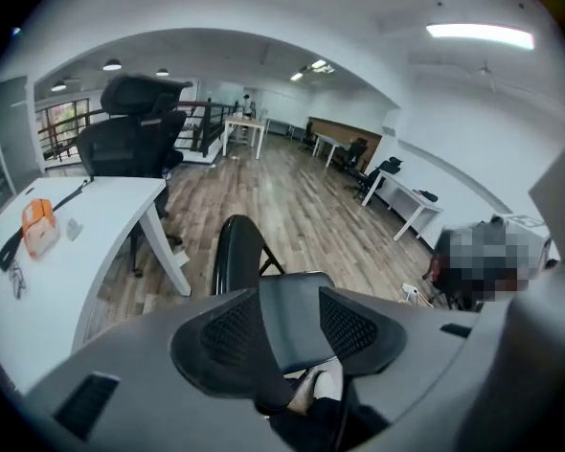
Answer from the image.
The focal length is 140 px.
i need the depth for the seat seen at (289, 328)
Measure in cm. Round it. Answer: roughly 49 cm
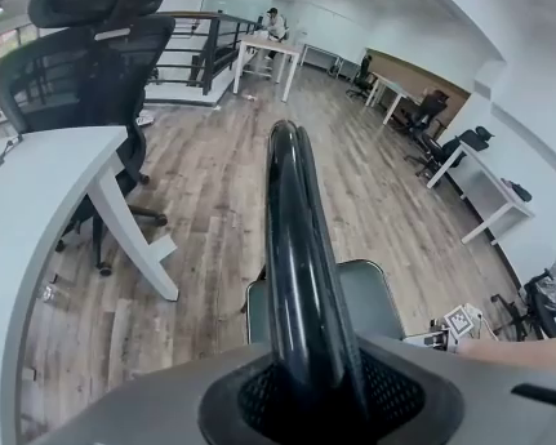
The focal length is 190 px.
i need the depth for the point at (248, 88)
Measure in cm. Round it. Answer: roughly 284 cm
